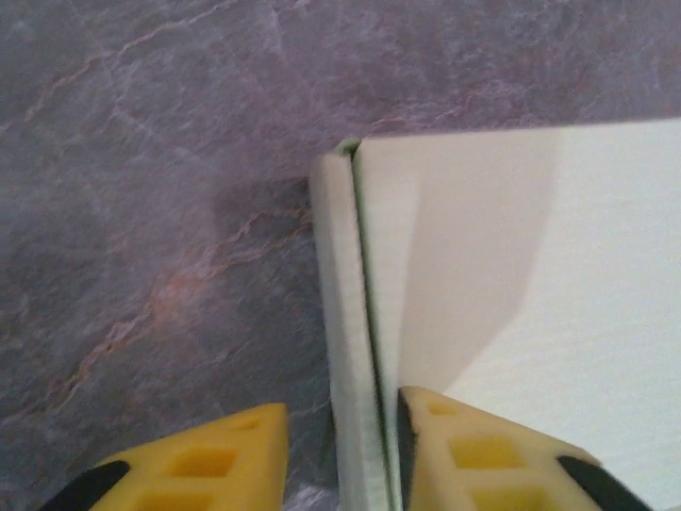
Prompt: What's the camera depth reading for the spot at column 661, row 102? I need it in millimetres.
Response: 298

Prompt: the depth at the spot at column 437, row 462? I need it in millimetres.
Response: 64

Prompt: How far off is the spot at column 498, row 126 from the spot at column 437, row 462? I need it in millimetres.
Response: 160

